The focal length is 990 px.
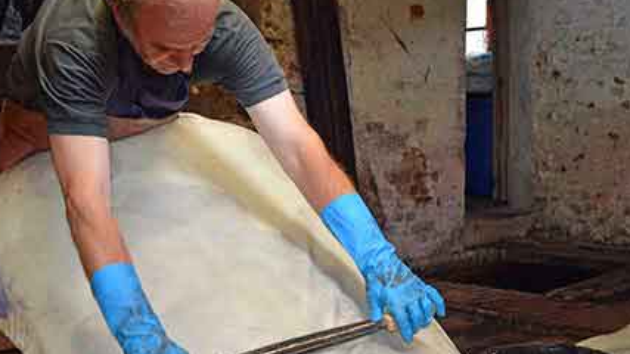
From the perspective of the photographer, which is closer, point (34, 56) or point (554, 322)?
point (34, 56)

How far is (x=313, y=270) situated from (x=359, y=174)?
498 cm

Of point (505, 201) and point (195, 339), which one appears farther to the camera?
point (505, 201)

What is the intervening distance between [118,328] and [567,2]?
8.22 metres

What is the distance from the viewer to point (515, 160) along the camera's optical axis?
10.2 m

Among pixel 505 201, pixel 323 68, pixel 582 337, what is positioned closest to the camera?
pixel 582 337

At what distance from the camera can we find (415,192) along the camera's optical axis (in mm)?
8121

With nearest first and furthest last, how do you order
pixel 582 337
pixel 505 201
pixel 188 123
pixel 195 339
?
pixel 195 339, pixel 188 123, pixel 582 337, pixel 505 201

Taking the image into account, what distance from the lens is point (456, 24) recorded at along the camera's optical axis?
27.7 feet

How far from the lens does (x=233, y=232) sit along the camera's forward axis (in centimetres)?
258

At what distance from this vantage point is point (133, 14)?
91.1 inches

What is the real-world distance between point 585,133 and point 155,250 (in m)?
7.67

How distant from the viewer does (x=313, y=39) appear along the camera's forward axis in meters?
7.12

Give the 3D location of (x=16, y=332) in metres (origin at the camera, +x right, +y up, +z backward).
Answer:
(-0.75, -0.39, -2.47)

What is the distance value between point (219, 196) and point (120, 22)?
1.80 ft

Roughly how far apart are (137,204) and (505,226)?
285 inches

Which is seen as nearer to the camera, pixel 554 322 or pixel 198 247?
pixel 198 247

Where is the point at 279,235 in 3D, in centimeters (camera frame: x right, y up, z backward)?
(-9, -16, -262)

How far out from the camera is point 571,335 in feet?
17.8

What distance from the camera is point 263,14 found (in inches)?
270

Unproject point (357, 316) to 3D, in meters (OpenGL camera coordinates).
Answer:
(0.11, -0.35, -2.46)

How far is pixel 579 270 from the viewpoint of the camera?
335 inches

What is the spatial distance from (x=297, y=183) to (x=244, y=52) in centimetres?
41
